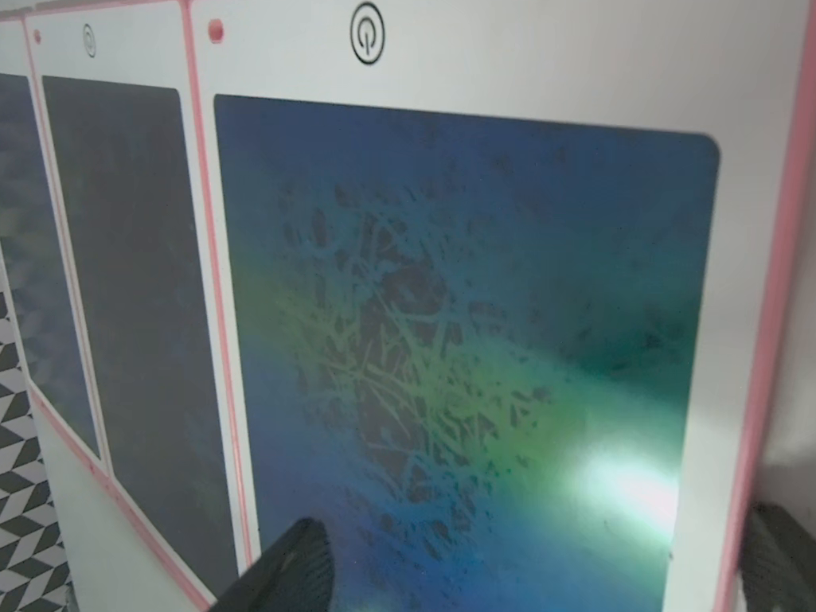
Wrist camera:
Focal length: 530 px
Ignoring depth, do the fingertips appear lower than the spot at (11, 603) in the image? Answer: No.
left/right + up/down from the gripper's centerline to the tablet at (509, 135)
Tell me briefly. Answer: About 0.5 cm to the right and 5.6 cm up.
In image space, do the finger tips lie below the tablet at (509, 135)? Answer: Yes.
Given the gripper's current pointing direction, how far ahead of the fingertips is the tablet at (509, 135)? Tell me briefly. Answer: I'd say 4.0 cm.
